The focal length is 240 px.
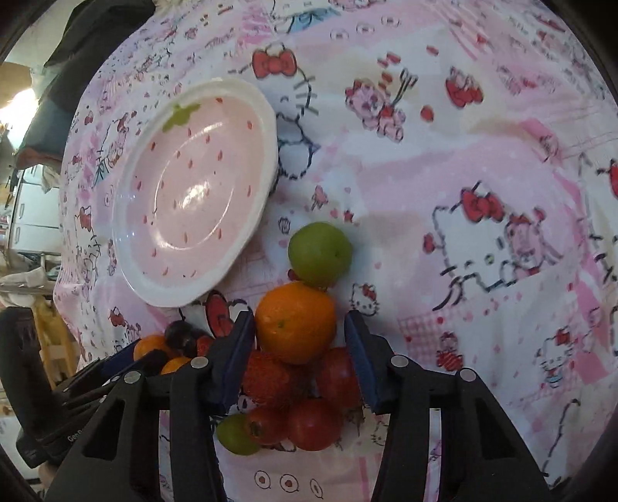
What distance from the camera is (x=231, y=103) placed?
0.524 ft

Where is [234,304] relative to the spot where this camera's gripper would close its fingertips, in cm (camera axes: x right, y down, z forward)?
(-4.4, -0.5, 2.2)

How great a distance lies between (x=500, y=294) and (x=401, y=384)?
0.066 metres

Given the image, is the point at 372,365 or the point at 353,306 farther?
the point at 353,306

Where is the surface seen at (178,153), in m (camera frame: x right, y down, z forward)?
(-0.118, -0.101, 0.196)

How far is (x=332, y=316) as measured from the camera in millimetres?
112

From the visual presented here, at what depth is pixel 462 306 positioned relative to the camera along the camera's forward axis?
0.291ft

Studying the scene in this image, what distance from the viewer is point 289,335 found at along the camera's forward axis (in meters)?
0.105

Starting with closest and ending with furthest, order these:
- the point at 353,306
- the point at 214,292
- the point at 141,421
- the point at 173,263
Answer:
1. the point at 141,421
2. the point at 353,306
3. the point at 214,292
4. the point at 173,263

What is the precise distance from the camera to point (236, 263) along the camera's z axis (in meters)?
0.152

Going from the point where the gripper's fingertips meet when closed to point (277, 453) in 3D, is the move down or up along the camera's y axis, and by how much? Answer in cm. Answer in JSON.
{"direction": "down", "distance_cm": 9.9}

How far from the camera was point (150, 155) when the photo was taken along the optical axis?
199mm

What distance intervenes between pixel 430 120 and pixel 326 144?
66mm

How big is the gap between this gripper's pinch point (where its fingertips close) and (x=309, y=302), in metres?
0.025

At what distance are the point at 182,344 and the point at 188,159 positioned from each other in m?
0.160

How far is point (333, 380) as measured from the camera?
103 mm

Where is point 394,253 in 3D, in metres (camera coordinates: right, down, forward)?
(0.046, -0.002, 0.109)

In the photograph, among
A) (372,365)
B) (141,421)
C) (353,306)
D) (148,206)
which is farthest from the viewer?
(148,206)

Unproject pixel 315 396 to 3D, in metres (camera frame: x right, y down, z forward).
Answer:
(0.009, 0.080, 0.119)

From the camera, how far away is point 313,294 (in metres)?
0.114

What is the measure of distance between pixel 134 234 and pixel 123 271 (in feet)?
0.137

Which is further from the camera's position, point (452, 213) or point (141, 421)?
point (452, 213)

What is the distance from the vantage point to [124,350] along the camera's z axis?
166mm

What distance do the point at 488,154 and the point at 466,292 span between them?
0.248 ft

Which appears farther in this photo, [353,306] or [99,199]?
[99,199]

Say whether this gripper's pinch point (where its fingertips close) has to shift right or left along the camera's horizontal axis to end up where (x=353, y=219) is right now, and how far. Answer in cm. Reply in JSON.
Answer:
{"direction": "right", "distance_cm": 2.7}

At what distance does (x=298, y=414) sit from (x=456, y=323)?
9.2 centimetres
